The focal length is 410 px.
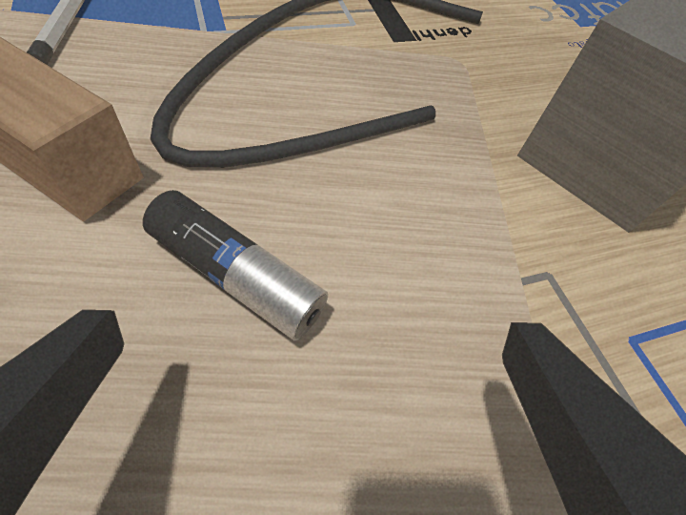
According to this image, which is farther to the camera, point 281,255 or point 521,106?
point 521,106

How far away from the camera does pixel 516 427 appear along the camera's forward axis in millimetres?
126

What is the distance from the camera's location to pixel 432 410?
0.415ft

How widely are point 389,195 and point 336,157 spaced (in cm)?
2.9

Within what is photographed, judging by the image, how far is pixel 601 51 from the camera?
0.146 m

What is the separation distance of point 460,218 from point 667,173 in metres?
0.075

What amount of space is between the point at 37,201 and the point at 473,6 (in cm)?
26.9

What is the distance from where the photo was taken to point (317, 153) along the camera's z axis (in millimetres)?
181

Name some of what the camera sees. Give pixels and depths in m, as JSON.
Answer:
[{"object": "block", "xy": [61, 135], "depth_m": 0.125}, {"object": "pencil", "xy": [54, 30], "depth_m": 0.198}, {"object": "battery", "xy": [235, 263], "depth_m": 0.127}]

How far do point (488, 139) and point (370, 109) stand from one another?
5.9cm

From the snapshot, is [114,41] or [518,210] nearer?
[518,210]

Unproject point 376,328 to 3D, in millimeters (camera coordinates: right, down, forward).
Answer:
(11, 24, 139)

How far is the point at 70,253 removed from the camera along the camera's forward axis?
0.143 metres

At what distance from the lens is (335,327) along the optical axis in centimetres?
13.8

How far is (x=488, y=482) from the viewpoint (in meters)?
0.117

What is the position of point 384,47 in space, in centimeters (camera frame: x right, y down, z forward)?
(2.3, -11.8, 23.2)

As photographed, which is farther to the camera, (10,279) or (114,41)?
(114,41)

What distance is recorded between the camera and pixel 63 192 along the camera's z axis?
13.5cm
